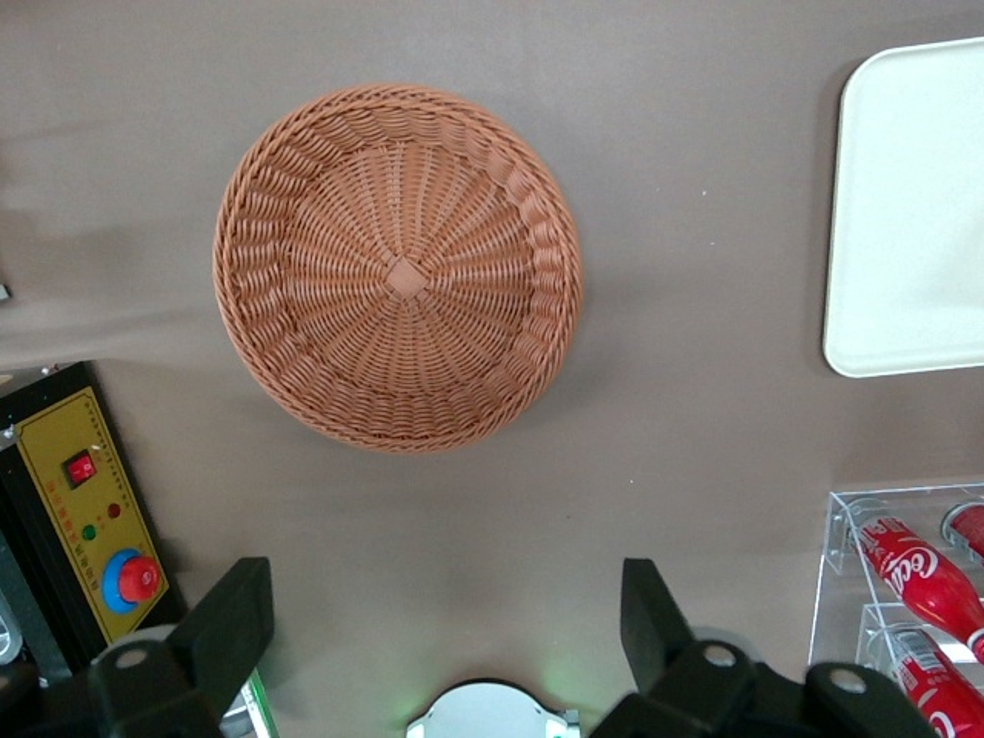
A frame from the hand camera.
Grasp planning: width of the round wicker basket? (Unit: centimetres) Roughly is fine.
29 centimeters, roughly.
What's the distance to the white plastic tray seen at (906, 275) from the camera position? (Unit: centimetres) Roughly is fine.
Around 51 centimeters.
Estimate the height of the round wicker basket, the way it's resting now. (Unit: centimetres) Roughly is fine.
Its top is 6 centimeters up.
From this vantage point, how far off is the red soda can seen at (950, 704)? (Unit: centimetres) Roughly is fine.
The depth is 47 centimeters.
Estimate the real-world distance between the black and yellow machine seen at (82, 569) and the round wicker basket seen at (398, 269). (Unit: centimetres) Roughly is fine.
Around 38 centimeters, point to point.
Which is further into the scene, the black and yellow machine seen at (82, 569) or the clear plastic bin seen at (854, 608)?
The clear plastic bin is the farther one.
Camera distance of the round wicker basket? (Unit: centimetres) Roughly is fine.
It's about 50 centimeters away.
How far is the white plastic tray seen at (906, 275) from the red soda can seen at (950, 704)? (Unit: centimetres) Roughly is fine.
That's roughly 35 centimeters.
